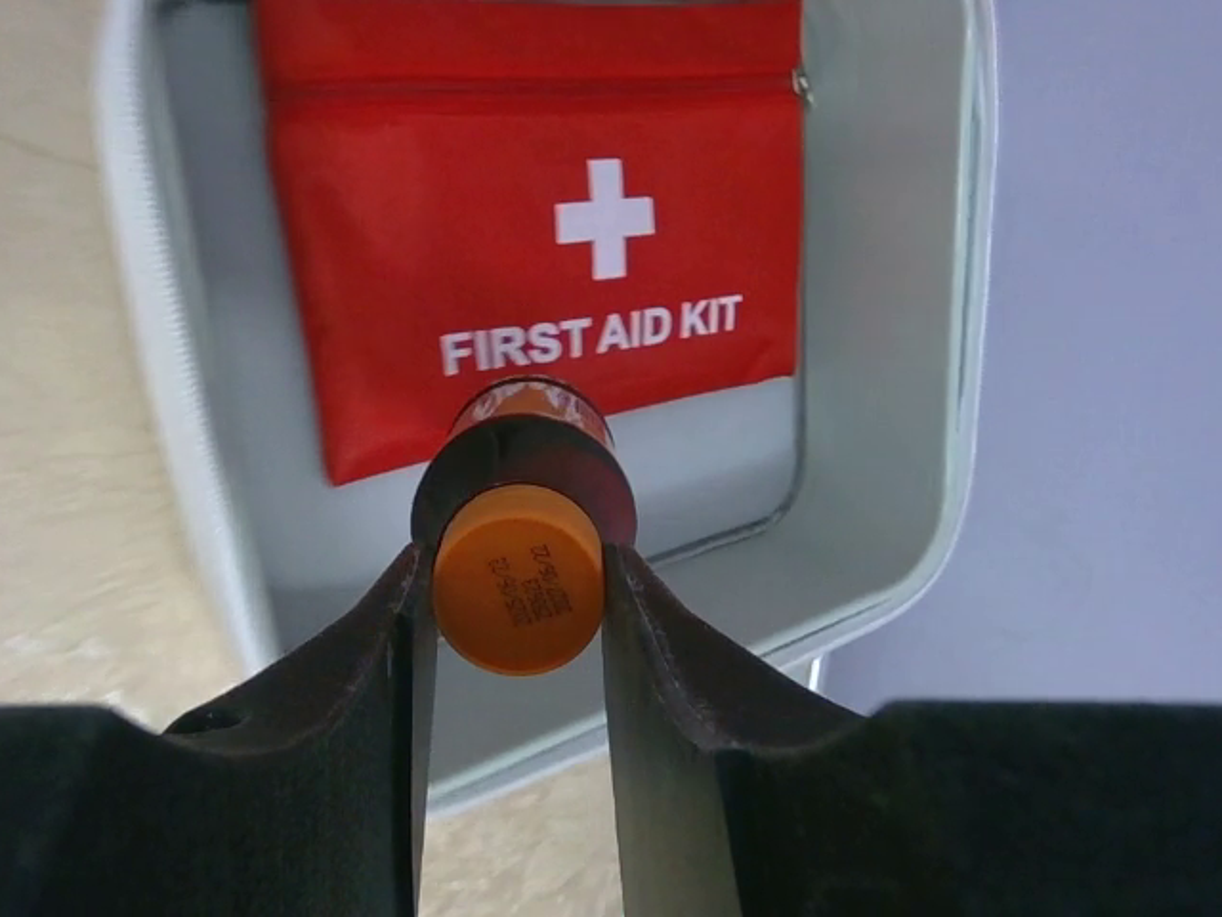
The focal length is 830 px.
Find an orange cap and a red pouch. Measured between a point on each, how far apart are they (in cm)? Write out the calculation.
Orange cap: pixel (522, 545), depth ≈ 12.5 cm
Red pouch: pixel (539, 151), depth ≈ 24.8 cm
Gap across the image ≈ 10.7 cm
Depth gap = 24.8 − 12.5 = 12.3 cm
Straight-line distance = √(gap across the image² + depth gap²) = √(10.7² + 12.3²) = 16.3 cm
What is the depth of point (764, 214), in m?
0.298
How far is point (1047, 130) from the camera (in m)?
0.351
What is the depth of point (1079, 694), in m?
0.352
